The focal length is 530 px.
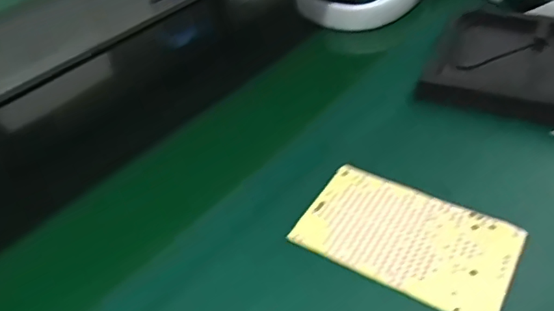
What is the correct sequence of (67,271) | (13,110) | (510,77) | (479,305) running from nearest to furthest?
(479,305)
(67,271)
(510,77)
(13,110)

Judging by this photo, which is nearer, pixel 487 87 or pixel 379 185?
pixel 379 185

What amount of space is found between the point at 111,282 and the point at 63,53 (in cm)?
136.5

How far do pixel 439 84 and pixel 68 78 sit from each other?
1465 mm

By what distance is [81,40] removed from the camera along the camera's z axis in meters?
1.727

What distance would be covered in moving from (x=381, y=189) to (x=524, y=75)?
234 mm

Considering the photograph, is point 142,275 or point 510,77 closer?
point 142,275

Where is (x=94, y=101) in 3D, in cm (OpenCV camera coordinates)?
(-64.7, -19.2, 184.5)

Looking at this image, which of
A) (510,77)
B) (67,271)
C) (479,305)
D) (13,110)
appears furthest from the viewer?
(13,110)

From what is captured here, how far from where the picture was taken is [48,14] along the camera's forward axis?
1.637 meters

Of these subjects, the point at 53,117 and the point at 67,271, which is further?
the point at 53,117

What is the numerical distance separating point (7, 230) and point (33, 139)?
316mm

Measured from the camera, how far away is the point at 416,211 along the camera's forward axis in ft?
1.715

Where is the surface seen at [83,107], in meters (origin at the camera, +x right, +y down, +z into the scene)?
(-0.684, -0.170, 1.844)

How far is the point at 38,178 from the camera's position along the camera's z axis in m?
1.855

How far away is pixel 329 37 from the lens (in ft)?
2.790

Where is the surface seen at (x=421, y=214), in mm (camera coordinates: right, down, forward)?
(141, 57, 519)

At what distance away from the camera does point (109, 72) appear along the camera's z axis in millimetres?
1836

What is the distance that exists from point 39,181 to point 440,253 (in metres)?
1.688

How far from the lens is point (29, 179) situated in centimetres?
183.7

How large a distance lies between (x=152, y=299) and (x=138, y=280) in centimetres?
2.4

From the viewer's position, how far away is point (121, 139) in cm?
191.1

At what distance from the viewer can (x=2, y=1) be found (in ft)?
5.025
